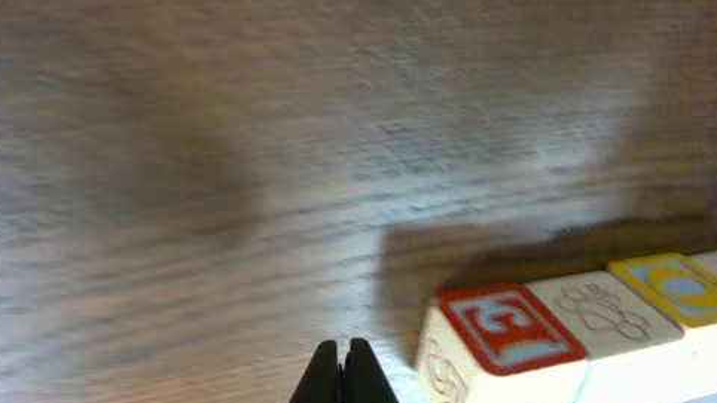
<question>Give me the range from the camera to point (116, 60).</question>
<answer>8.2 centimeters.</answer>
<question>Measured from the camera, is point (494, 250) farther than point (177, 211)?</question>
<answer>Yes.</answer>
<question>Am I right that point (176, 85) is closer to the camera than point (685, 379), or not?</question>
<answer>Yes.</answer>
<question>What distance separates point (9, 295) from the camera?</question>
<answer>9.5 centimeters.</answer>
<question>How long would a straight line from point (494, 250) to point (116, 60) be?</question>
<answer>10.1 centimeters.</answer>
